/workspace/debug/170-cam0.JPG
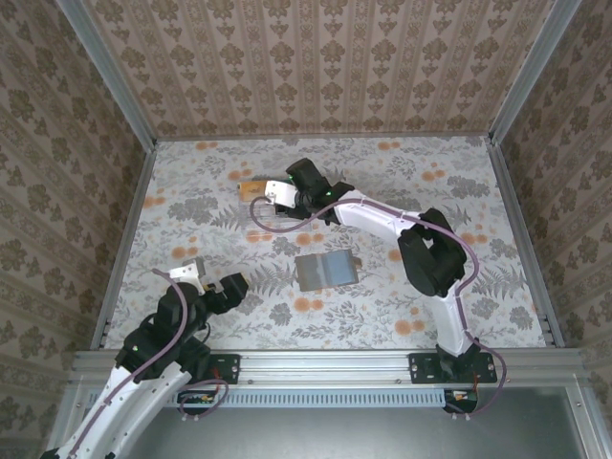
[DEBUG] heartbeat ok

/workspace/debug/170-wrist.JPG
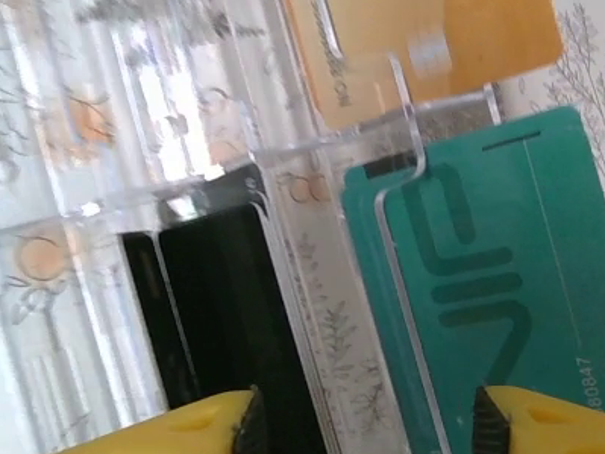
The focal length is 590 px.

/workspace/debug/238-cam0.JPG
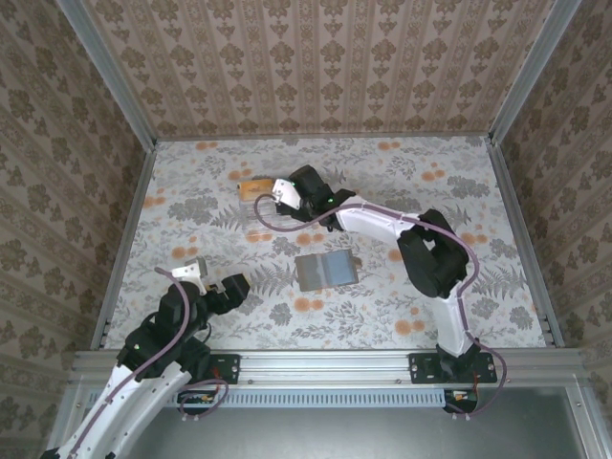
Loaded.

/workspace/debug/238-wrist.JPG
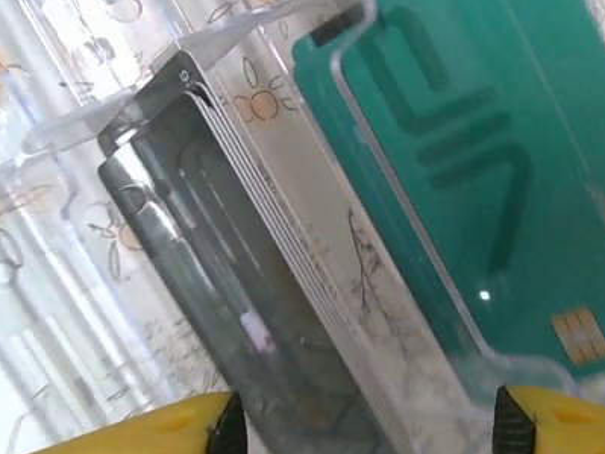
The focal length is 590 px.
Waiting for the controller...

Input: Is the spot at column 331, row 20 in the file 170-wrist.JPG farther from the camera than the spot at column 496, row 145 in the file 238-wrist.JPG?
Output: Yes.
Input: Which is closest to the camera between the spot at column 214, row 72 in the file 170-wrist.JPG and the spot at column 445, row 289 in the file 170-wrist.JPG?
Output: spot at column 445, row 289 in the file 170-wrist.JPG
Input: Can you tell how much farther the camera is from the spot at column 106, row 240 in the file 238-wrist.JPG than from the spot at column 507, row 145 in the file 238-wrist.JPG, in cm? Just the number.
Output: 6.2
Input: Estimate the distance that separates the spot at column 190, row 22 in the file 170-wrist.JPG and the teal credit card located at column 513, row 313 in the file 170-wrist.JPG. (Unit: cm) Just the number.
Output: 14.1
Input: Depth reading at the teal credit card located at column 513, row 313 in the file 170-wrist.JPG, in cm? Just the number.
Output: 11.8
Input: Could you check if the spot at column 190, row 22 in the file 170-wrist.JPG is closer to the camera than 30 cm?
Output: Yes.
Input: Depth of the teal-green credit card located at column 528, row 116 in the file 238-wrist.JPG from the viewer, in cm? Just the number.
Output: 10.3
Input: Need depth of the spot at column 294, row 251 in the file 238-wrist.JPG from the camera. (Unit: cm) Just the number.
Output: 10.6
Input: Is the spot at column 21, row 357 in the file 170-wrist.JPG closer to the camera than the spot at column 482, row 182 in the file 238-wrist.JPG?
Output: No.
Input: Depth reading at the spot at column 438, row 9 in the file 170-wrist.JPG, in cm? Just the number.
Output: 11.7
